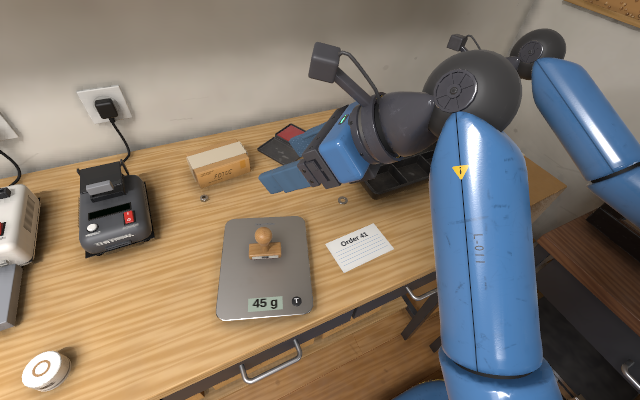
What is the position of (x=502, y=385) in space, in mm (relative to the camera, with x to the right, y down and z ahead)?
(133, 135, 225)

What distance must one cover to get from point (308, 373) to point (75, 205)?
3.381ft

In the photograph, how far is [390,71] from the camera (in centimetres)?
102.7

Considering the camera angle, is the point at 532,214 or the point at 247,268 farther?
the point at 532,214

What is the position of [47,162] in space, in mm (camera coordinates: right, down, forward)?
(-662, -91, 753)

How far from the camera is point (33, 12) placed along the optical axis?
0.562 metres

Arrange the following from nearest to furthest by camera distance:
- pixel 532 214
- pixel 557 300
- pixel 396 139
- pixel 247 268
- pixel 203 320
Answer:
pixel 396 139 → pixel 203 320 → pixel 247 268 → pixel 557 300 → pixel 532 214

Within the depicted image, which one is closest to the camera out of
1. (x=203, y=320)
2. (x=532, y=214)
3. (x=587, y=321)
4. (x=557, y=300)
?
(x=203, y=320)

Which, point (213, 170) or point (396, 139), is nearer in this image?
point (396, 139)

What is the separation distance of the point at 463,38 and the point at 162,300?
70.3cm

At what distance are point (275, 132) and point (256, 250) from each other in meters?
0.426

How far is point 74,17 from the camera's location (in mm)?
591

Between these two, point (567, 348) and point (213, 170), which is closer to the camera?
point (213, 170)

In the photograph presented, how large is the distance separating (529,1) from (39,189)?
156.8 cm

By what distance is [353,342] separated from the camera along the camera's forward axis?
1.356m

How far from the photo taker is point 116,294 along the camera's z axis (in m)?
0.558

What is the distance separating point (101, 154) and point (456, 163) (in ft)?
2.876

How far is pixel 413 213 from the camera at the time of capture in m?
0.735

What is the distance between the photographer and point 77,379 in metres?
0.468

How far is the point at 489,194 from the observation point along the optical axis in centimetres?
22.5

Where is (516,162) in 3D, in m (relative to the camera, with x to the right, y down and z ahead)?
(0.144, -0.027, 0.227)

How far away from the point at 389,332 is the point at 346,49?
1.170 m

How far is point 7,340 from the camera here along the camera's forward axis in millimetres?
496
